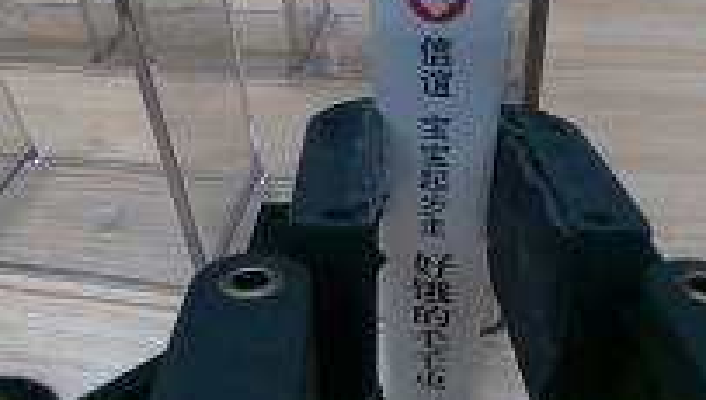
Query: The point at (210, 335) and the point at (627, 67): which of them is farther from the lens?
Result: point at (627, 67)
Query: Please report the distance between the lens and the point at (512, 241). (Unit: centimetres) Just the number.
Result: 9.1
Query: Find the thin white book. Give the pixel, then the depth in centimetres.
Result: (436, 126), 9.3 centimeters
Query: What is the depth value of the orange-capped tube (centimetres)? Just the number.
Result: orange-capped tube not found
